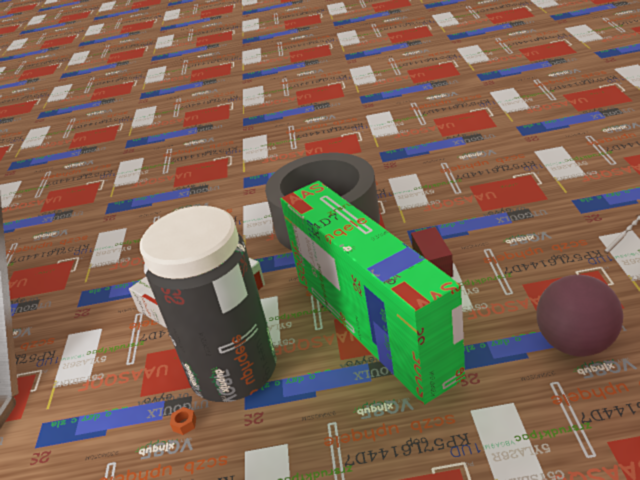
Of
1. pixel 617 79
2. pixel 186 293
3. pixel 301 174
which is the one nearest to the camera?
pixel 186 293

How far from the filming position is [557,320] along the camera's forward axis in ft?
1.478

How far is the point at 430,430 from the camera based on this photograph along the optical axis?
0.446 m

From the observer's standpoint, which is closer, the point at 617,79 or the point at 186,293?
the point at 186,293

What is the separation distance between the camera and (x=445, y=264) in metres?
0.555

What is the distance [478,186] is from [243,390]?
0.325 metres

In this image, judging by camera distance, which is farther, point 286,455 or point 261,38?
point 261,38

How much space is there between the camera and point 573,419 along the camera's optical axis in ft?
1.427

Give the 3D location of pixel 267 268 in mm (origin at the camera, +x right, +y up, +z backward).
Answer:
(-48, -26, -615)

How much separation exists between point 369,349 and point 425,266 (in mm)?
99

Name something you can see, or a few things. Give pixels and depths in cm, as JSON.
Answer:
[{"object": "jar", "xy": [209, 302], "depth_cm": 43.1}, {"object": "ball", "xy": [579, 315], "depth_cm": 44.2}]

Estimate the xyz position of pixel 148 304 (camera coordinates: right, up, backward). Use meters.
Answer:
(-0.145, -0.055, -0.567)

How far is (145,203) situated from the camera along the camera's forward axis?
744 mm

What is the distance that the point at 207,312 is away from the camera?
1.428 ft

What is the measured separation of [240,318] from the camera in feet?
1.480

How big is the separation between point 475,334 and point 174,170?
0.437m

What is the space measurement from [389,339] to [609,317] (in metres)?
0.146

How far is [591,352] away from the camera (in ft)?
1.485
